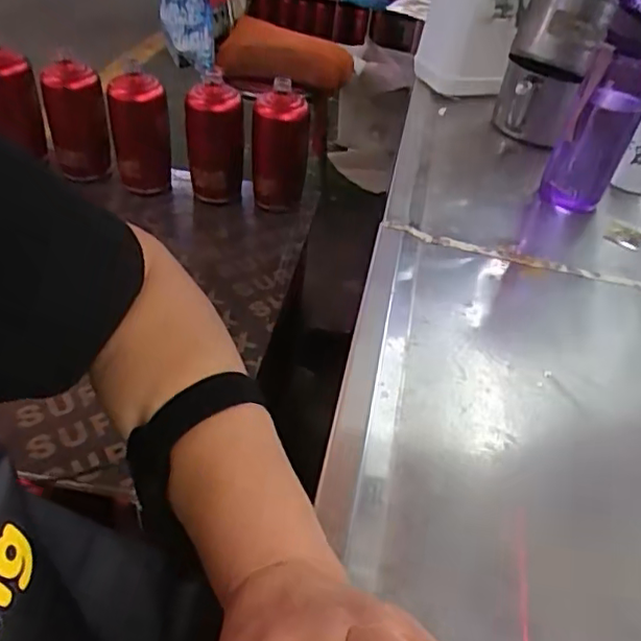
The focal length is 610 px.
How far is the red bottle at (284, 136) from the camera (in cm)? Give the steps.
Endpoints: (280, 77), (280, 211)
Real span ≈ 19.4 cm
Apparent span = 211 − 77 = 134 px
Depth = focal length × real span ÷ apparent span = 610 × 19.4 ÷ 134 = 88.3 cm
